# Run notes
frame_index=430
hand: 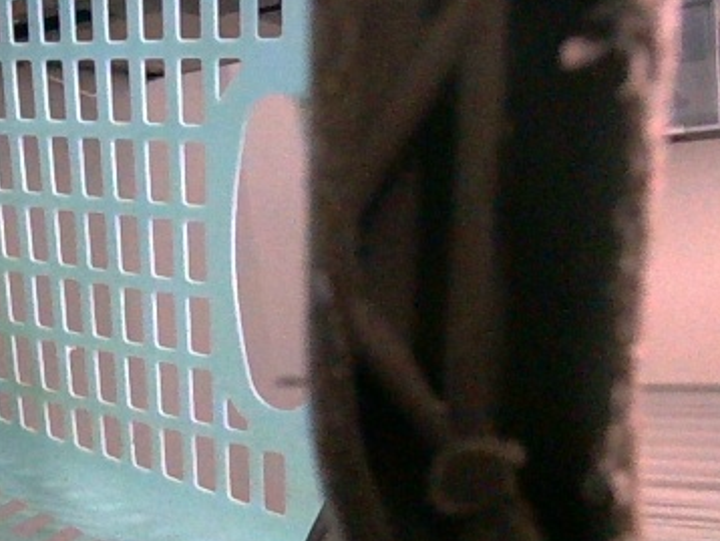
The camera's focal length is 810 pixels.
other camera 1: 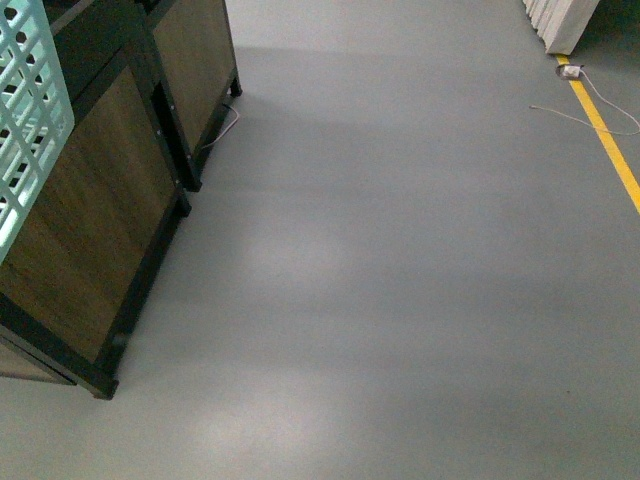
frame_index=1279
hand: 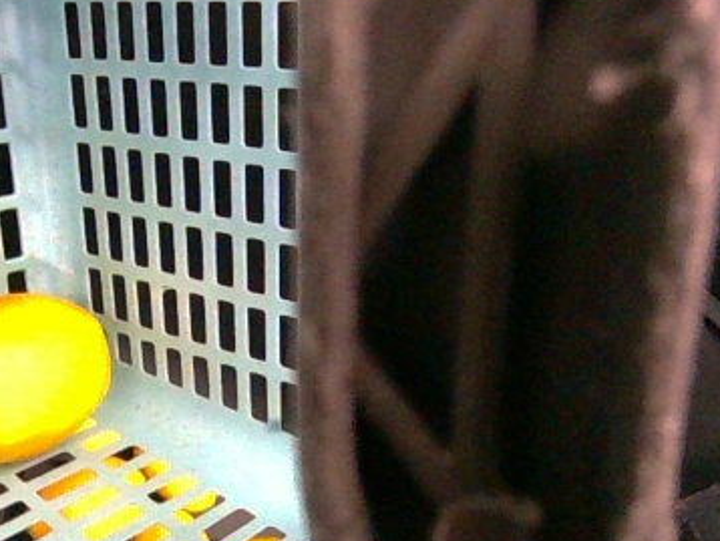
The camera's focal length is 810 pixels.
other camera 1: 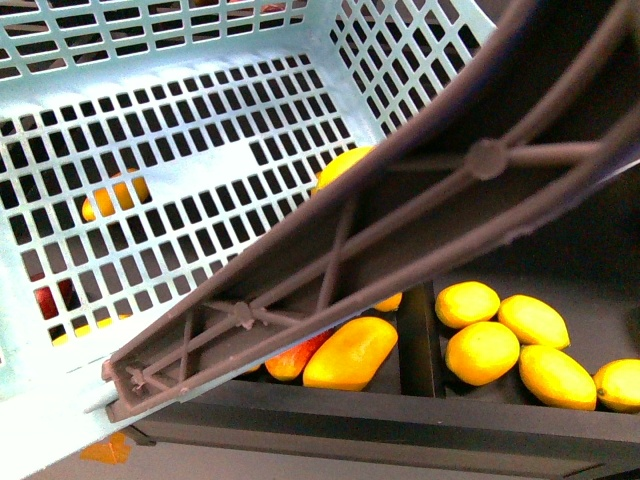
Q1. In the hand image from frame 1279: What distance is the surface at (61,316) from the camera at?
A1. 12.7 inches.

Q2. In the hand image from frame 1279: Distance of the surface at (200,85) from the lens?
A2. 10.9 inches.

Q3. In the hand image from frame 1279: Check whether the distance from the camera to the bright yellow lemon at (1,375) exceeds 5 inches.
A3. Yes.

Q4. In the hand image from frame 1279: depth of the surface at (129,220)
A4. 12.2 inches.

